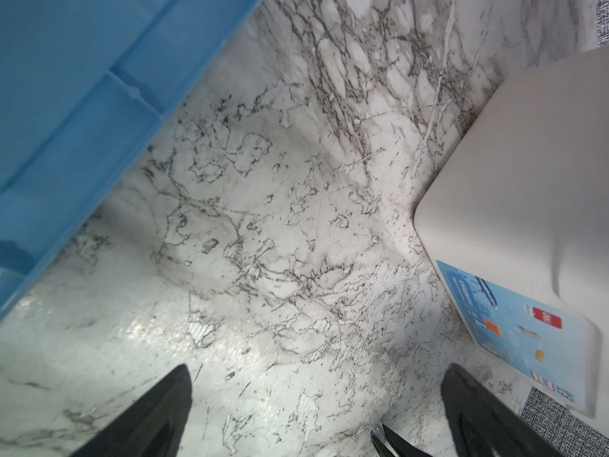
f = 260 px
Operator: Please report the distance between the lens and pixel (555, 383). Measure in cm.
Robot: It's 21.3 centimetres away.
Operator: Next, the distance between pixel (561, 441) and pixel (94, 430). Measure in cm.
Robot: Close to 89.1 centimetres.
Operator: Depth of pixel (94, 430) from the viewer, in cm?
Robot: Looks like 12.7 centimetres.
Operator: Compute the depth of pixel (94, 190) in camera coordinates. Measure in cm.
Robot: The depth is 10.5 centimetres.
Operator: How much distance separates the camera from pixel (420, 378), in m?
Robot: Its depth is about 0.283 metres.
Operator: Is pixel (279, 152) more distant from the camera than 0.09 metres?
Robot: Yes
